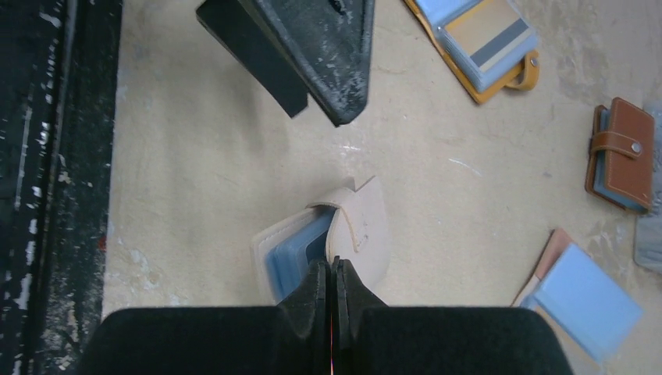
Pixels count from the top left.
1. Could you estimate how far the surface at x=317, y=296 is from the camera? A rough figure will do. Write numbers in words.
Four inches.
2. The surface at x=542, y=57 — depth? A rough figure will do. Write numbers in words.
Fourteen inches.
3. Need the farther of the surface at x=616, y=330 and the surface at x=498, y=319 from the camera.
The surface at x=616, y=330.
4. How far does the surface at x=485, y=262 lie from the point of view of this shot? A rough figure will do. Write numbers in words.
Eleven inches.
5. Please determine how far apart the surface at x=616, y=330 and the surface at x=317, y=296 are. A rough figure will do. Write numbers in words.
Thirteen inches.
6. How far off is the surface at x=514, y=62 from whoever took this picture? A rough figure will do. Write numbers in words.
Thirteen inches.
7. Let me know the depth of the surface at x=386, y=187. A rough figure will do. Write numbers in words.
Eleven inches.
8. How distant is the surface at x=542, y=57 from the surface at x=386, y=187? A rough figure will do. Write numbers in words.
Nine inches.
